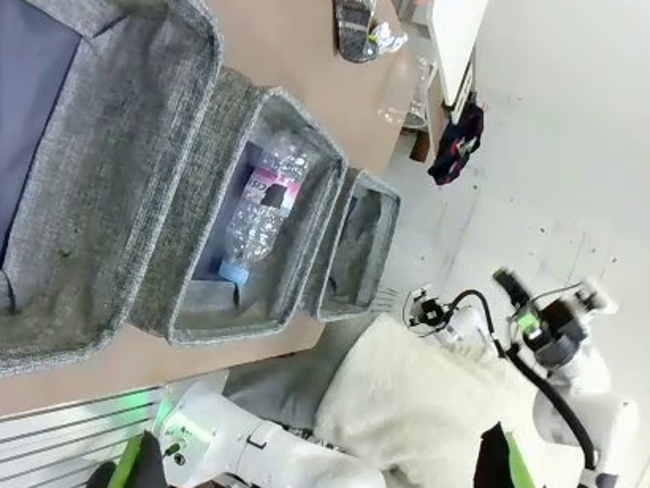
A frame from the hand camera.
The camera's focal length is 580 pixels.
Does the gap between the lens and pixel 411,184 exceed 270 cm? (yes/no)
yes

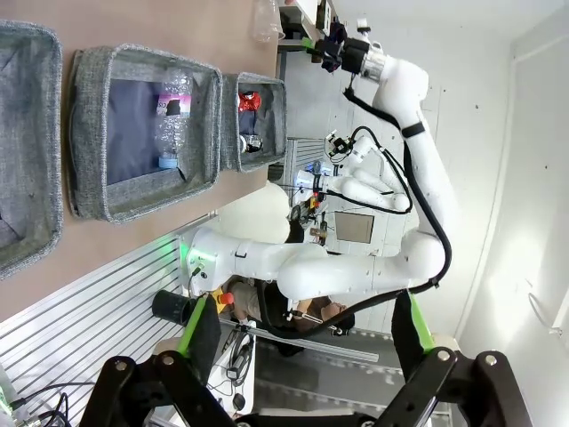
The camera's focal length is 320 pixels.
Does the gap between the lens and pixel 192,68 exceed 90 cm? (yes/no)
no

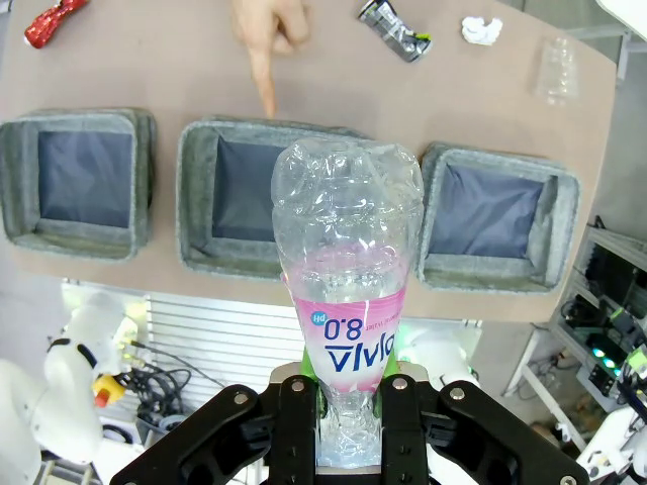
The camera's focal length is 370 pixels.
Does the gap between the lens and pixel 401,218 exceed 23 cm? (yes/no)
no

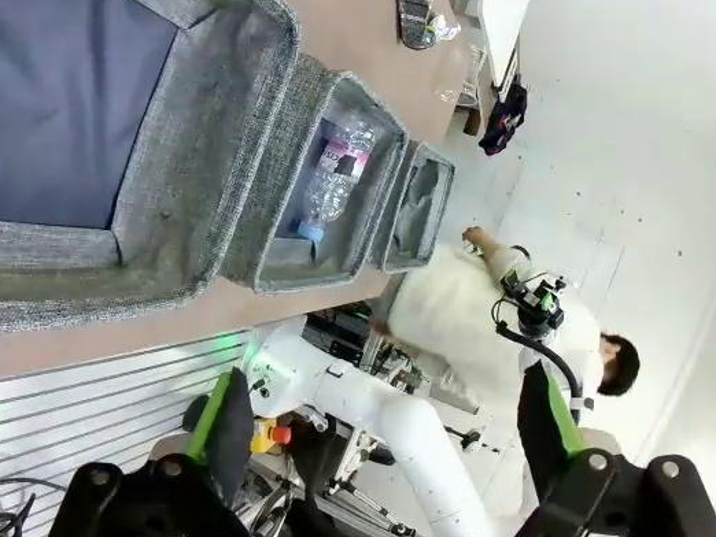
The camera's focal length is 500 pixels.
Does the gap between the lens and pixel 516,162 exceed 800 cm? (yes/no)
no

